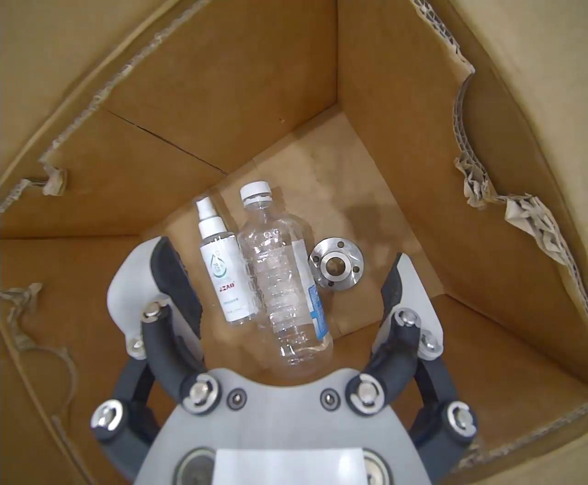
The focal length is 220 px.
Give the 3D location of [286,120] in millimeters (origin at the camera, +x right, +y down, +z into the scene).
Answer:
(1, -128, 224)

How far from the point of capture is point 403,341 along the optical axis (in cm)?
7.4

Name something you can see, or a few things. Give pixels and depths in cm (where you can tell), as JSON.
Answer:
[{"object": "clear bottle", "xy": [282, 293]}, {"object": "spray bottle", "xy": [220, 270], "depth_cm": 21.9}, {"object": "box", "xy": [230, 91], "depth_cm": 16.1}, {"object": "metal flange", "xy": [336, 264], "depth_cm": 23.4}]

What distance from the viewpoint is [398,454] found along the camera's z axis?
0.048m

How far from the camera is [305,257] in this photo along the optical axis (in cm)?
20.9

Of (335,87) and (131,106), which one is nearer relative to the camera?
(131,106)

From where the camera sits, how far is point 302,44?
0.501 ft

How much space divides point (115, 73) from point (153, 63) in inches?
0.81

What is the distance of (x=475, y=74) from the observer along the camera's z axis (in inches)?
3.20

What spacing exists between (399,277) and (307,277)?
4.19 inches

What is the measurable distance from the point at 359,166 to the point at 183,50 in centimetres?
17.5

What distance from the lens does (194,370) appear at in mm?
67

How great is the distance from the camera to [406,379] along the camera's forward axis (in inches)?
2.61

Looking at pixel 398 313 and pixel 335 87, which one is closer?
pixel 398 313

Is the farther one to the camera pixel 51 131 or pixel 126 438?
pixel 51 131

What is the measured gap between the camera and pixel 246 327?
262 millimetres

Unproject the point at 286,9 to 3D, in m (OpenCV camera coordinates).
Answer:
(0.000, -0.143, 0.123)

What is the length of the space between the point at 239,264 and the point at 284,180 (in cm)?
10.3
